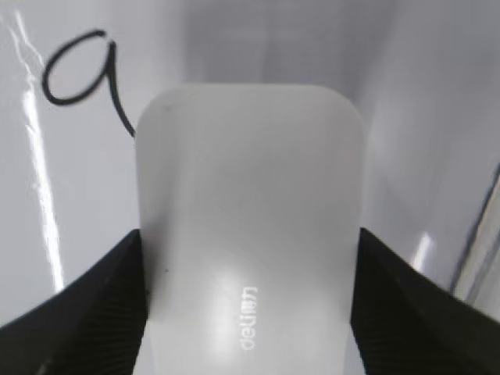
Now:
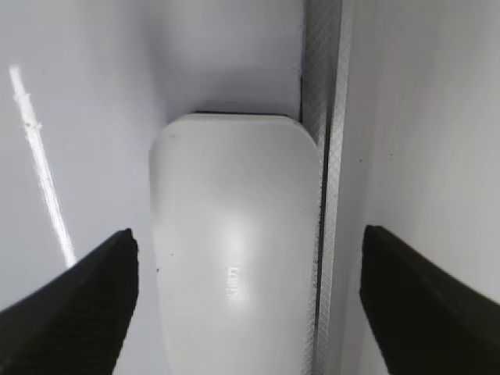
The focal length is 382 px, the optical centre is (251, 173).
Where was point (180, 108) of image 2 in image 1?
out of view
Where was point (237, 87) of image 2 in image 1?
out of view
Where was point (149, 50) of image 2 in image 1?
out of view
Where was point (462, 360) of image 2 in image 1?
on the gripper
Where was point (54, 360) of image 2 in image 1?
on the gripper
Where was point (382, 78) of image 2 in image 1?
out of view
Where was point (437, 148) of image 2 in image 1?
out of view
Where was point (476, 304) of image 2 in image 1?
on the gripper
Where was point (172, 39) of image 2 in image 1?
out of view
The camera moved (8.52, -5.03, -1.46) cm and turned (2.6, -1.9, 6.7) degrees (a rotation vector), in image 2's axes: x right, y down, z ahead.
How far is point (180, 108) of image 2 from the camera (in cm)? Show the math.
Same point in image 1: out of view, so can't triangulate
Depth ≈ 17.5 cm
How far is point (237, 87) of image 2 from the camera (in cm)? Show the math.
Same point in image 1: out of view, so can't triangulate
Depth ≈ 17.0 cm
